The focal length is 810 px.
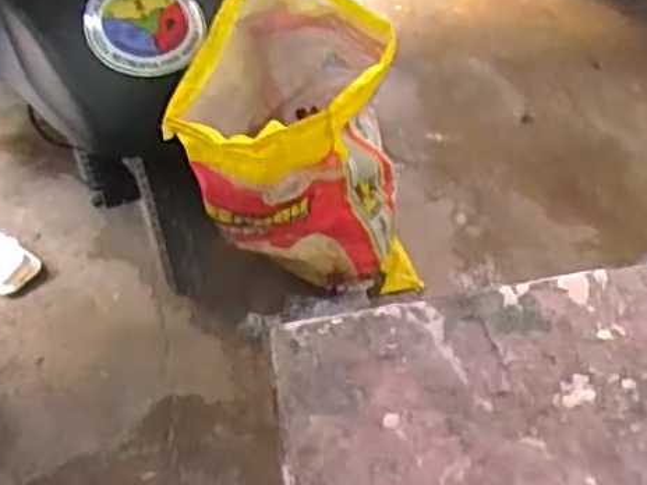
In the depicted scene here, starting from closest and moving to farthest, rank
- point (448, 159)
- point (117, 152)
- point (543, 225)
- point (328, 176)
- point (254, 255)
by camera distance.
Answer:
point (328, 176), point (117, 152), point (254, 255), point (543, 225), point (448, 159)

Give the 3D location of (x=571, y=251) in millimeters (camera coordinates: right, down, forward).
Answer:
(534, 20, 1740)

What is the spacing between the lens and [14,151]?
209.0 centimetres

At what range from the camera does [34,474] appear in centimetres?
146.7

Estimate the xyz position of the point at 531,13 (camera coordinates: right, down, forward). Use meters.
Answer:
(0.624, -0.687, 2.409)

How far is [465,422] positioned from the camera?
76.4 cm

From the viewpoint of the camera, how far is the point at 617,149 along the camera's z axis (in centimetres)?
199.2

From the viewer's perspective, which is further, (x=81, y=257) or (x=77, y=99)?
(x=81, y=257)

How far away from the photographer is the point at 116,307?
1.743 metres

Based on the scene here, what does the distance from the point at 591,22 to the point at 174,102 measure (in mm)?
1539

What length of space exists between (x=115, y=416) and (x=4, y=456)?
0.201 meters

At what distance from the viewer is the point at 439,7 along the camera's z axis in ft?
7.992

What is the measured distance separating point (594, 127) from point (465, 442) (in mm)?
1482

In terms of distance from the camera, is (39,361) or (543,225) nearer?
(39,361)

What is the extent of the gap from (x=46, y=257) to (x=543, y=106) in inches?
50.82

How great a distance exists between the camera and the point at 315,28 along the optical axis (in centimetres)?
144.2

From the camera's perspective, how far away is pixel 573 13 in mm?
2386

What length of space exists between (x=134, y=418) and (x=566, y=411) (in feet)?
3.238

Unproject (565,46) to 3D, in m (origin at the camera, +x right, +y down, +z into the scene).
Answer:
(0.693, -0.561, 2.303)

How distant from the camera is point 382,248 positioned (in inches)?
67.03

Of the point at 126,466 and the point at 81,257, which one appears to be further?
the point at 81,257

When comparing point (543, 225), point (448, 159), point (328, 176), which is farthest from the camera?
point (448, 159)

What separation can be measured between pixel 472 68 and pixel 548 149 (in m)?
0.382
